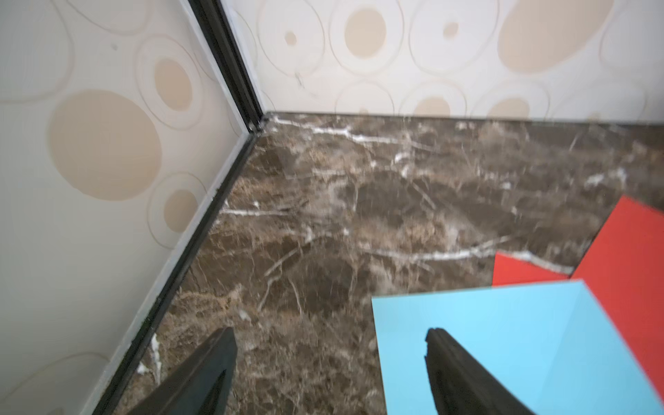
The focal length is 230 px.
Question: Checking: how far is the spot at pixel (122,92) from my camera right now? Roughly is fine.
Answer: approximately 25cm

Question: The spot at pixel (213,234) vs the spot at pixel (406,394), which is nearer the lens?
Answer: the spot at pixel (406,394)

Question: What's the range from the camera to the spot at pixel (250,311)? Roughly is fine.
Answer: approximately 23cm

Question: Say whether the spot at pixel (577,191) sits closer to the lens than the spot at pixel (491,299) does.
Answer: no

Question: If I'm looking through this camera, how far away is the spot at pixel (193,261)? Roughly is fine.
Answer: approximately 27cm

